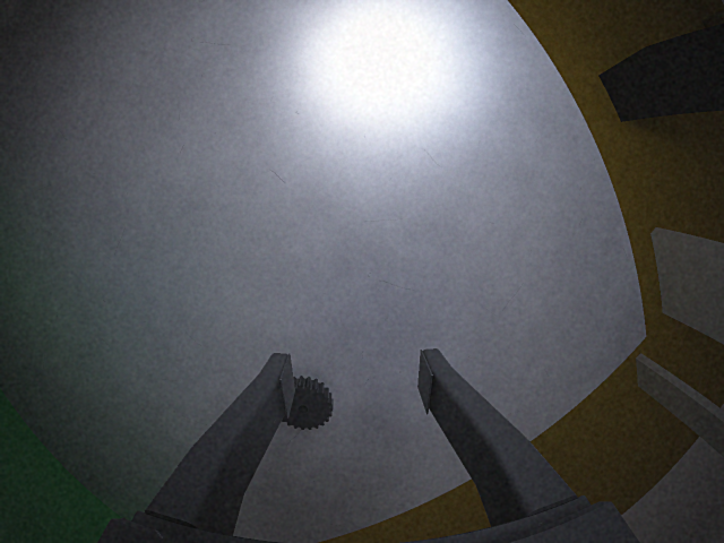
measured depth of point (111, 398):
25.0 cm
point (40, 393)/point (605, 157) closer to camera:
point (40, 393)
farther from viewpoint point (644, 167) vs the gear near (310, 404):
point (644, 167)
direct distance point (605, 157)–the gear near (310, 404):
133.4 cm
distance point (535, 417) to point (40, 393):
66.9 cm
